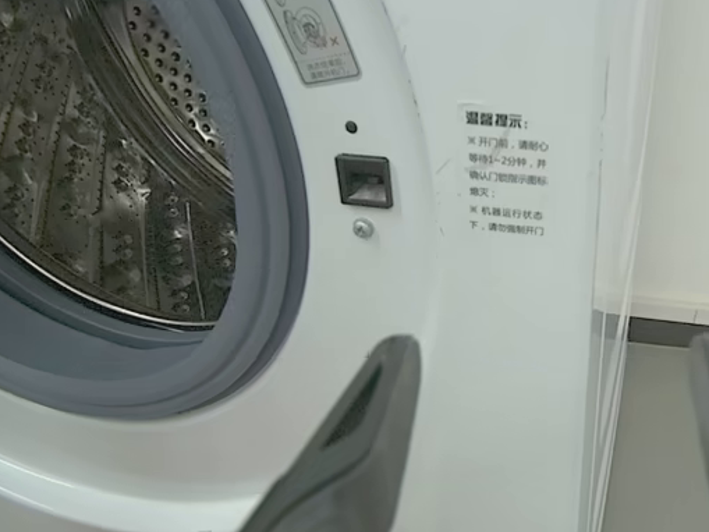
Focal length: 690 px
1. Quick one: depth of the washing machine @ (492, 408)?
30.9 centimetres
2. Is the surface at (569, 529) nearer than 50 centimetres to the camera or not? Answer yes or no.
Yes
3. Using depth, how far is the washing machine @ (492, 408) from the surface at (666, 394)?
63.6 centimetres
